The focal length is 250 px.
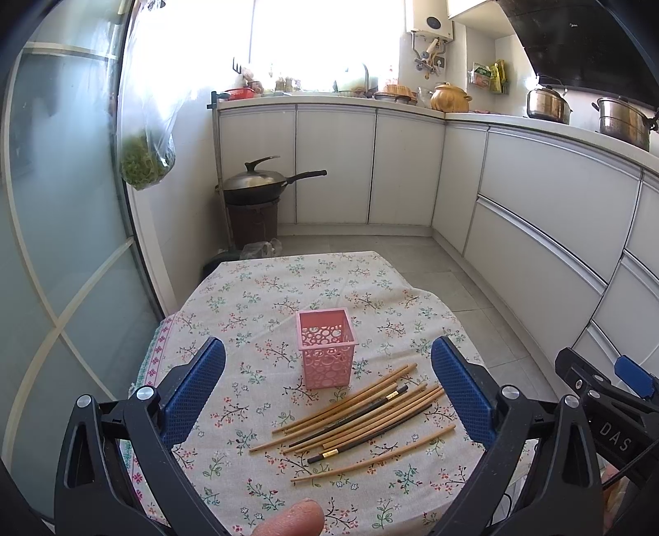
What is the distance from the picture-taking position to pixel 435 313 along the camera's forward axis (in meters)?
0.519

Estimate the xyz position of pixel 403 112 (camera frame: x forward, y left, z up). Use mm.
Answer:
(1106, -386, 822)

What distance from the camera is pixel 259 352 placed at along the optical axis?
0.418 m

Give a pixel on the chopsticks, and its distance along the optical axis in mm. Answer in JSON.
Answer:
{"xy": [357, 415], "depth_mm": 318}

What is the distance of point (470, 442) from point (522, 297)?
2.301 ft

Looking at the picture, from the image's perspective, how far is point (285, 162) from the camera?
121.0 centimetres

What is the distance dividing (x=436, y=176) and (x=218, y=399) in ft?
4.775

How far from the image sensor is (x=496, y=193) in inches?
33.17

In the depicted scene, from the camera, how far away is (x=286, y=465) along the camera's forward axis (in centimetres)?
25.2

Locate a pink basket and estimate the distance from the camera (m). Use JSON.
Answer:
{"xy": [325, 349], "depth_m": 0.314}

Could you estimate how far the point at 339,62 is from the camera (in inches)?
54.51

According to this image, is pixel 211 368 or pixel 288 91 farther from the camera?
pixel 288 91

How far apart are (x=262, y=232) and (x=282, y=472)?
1.012 m

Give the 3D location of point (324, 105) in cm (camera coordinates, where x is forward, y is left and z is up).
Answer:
(107.4, 2.6, 81.3)

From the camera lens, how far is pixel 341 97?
1056mm

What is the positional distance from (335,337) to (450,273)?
98.4 centimetres

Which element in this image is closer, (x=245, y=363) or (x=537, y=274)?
(x=245, y=363)

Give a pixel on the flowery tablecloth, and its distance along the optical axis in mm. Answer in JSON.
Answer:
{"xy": [264, 313], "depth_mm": 501}

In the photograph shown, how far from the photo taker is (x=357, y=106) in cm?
108.7

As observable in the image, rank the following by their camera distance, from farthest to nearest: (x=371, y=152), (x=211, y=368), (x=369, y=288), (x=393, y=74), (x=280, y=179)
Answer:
1. (x=393, y=74)
2. (x=371, y=152)
3. (x=280, y=179)
4. (x=369, y=288)
5. (x=211, y=368)
